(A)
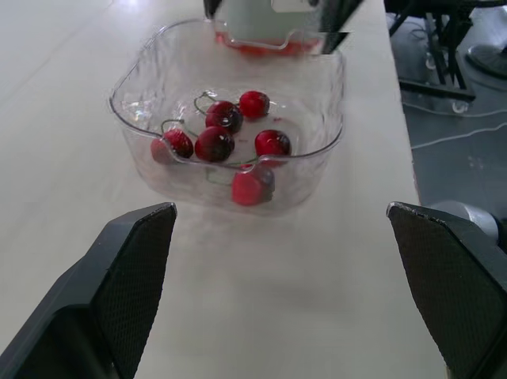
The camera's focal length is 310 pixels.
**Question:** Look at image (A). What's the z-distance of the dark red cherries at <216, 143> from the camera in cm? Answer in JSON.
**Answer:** {"answer_cm": 24.5}

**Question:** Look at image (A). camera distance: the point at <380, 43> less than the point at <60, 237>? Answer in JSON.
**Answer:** {"answer": false}

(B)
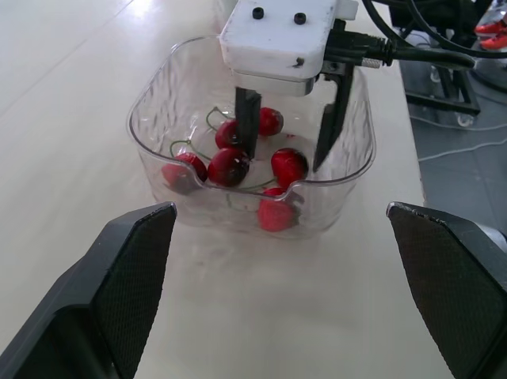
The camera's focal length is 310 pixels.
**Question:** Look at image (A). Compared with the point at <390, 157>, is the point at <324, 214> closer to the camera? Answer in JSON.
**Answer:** {"answer": true}

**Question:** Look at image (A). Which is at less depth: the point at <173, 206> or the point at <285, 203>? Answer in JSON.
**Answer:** {"answer": "point at <173, 206>"}

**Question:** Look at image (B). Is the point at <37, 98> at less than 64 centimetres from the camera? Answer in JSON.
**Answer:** {"answer": true}

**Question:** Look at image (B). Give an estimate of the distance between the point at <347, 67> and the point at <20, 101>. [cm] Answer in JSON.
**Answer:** {"answer_cm": 32.1}

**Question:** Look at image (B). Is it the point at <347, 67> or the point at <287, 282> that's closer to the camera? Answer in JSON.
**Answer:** {"answer": "point at <347, 67>"}

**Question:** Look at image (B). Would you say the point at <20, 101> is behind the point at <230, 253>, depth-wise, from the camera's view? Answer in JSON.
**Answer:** {"answer": true}

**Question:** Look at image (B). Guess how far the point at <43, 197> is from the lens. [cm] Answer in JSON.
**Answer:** {"answer_cm": 23.7}

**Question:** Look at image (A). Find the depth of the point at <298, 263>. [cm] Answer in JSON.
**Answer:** {"answer_cm": 21.0}

